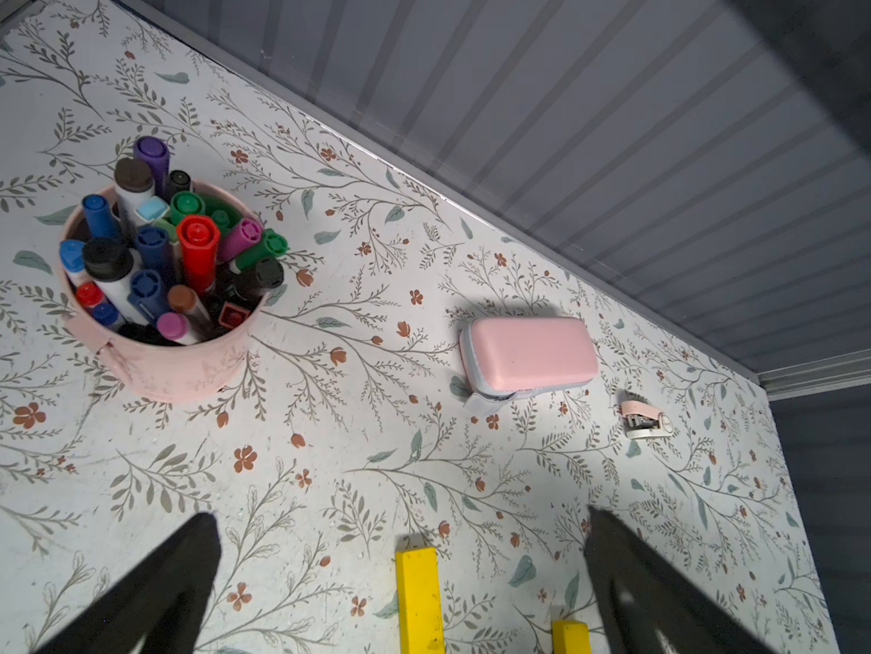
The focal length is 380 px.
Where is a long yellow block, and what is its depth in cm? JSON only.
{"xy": [417, 563], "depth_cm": 28.3}
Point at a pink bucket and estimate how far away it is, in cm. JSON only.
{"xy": [127, 356], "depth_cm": 18.1}
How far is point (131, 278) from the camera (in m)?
0.148
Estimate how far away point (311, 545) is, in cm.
26.9
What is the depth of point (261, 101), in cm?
38.9
